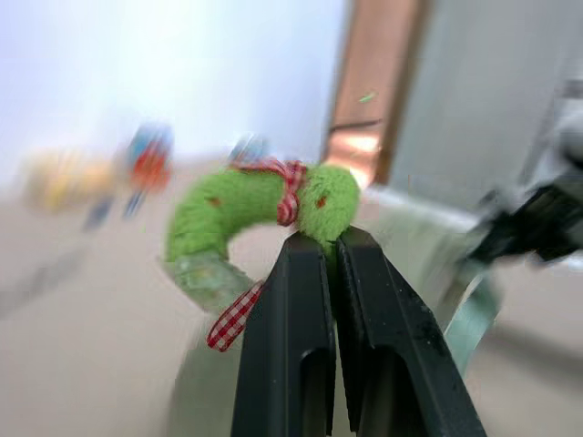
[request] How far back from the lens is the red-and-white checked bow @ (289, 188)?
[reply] 103 mm
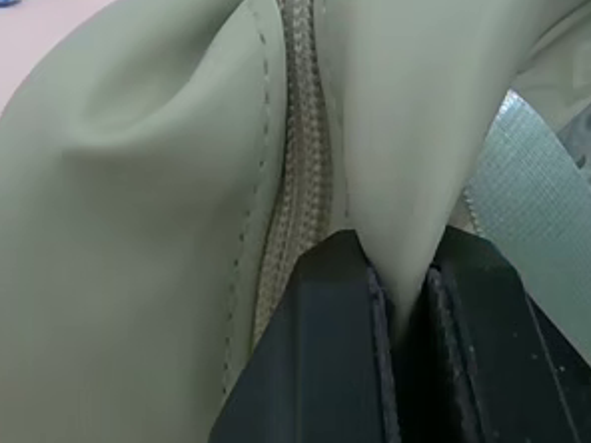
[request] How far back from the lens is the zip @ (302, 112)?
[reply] 103 mm
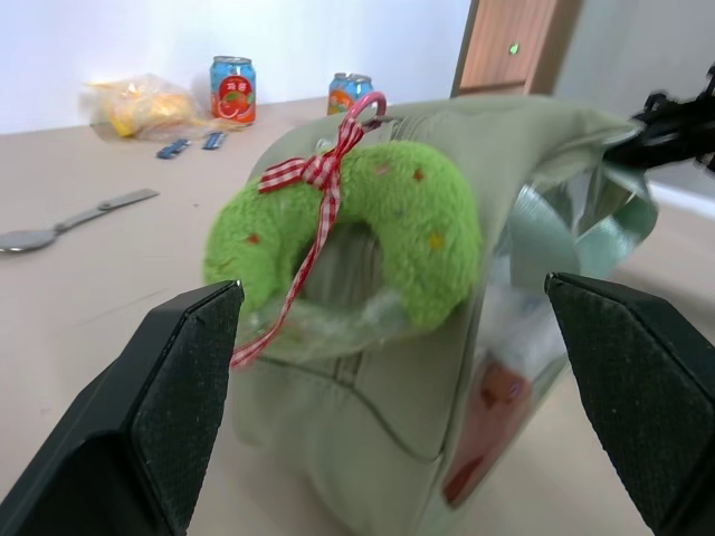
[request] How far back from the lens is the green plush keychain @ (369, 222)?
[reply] 118 mm
